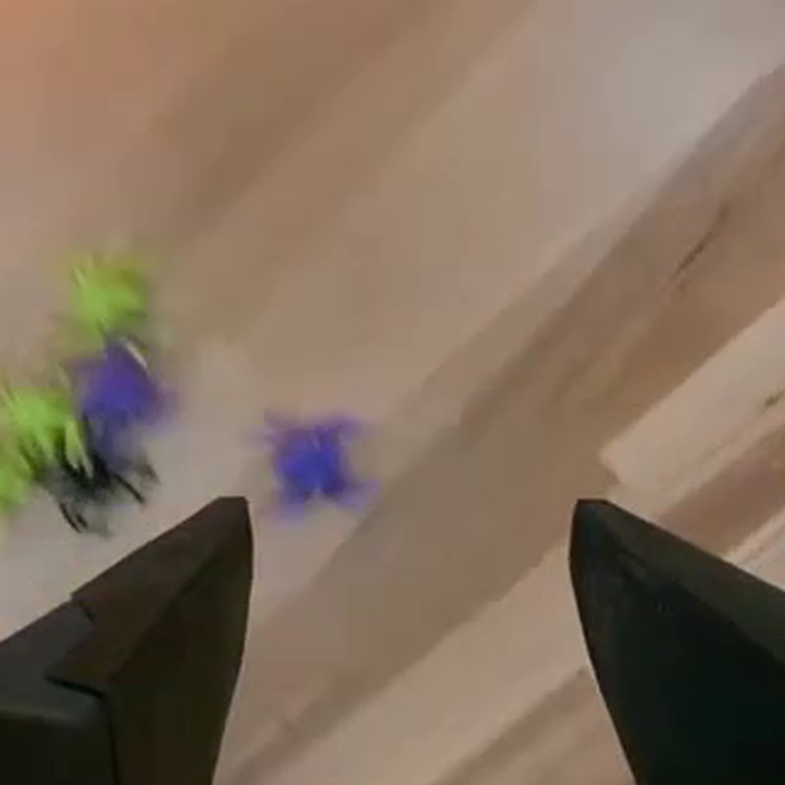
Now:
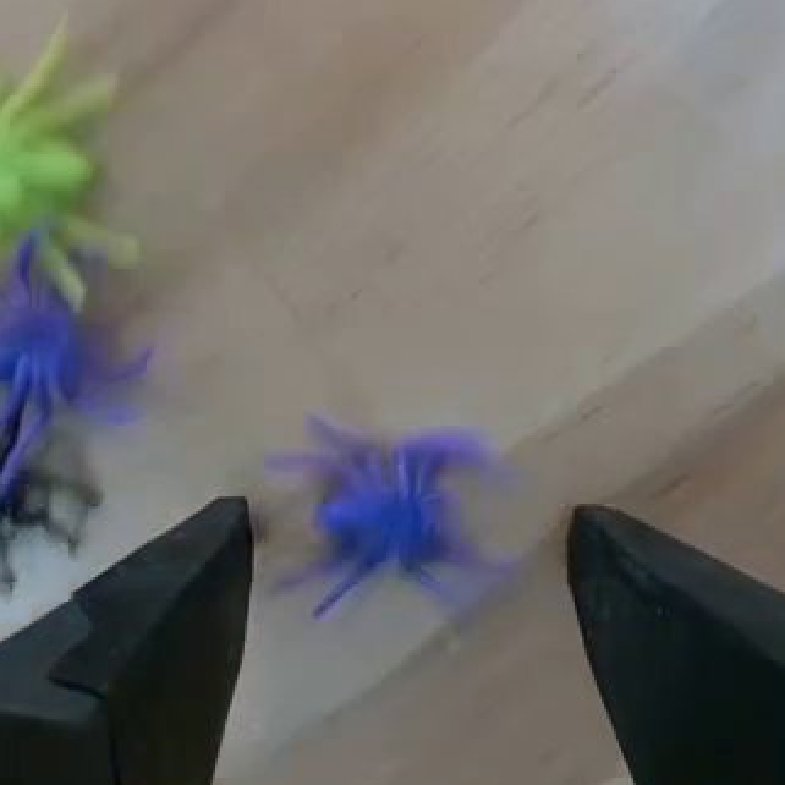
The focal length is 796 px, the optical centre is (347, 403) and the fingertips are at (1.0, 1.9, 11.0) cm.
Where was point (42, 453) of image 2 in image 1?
[123, 450]
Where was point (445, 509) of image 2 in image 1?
[344, 457]
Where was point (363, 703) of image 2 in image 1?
[315, 584]
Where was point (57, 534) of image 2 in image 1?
[133, 496]
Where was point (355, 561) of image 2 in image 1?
[298, 493]
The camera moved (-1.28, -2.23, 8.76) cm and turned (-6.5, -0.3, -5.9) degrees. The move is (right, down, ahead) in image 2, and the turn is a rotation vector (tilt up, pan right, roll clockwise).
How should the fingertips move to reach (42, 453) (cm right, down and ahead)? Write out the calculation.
Same point in image 1: (123, 450)
Lens distortion: small
Corrected for the turn = (123, 450) rotated by (6.5, 0.3, 5.9) degrees = (128, 337)
Shift in y = 337 - 453 = -116 px
Pixels from centre = 337 - 403 = -66 px
Depth = (focal length * move down - pixels from centre * move ahead) / shift = (796 * (-2.23) - (-66) * 8.76) / (-116) = (-1775.08 - (-578.16)) / (-116) = -1196.92 / (-116) = 10.3 cm
Right of the camera = (x - centre x) * depth / focal length = (42 - 347) * 10.3 / 796 = -3.9 cm
Down from the camera = (y - centre y) * depth / focal length = (453 - 403) * 10.3 / 796 = 0.6 cm
From the fingertips = (right, down, depth) - fingertips = (-3.9, 0.6, 10.3) - (1.0, 1.9, 11.0) = (-4.9, -1.3, -0.7) cm
If I closed now, would that point be between the fingertips? maybe
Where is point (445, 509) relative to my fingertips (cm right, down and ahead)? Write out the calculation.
Same point in image 1: (344, 457)
Lens distortion: small
Corrected for the turn = (344, 457) rotated by (6.5, 0.3, 5.9) degrees = (347, 366)
Shift in y = 366 - 509 = -143 px
Pixels from centre = 366 - 403 = -37 px
Depth = (focal length * move down - pixels from centre * move ahead) / shift = (796 * (-2.23) - (-37) * 8.76) / (-143) = (-1775.08 - (-324.12)) / (-143) = -1450.96 / (-143) = 10.1 cm
Right of the camera = (x - centre x) * depth / focal length = (445 - 347) * 10.1 / 796 = 1.2 cm
Down from the camera = (y - centre y) * depth / focal length = (509 - 403) * 10.1 / 796 = 1.3 cm
From the fingertips = (right, down, depth) - fingertips = (1.2, 1.3, 10.1) - (1.0, 1.9, 11.0) = (0.2, -0.6, -0.9) cm
If I closed now, would that point be between the fingertips? yes
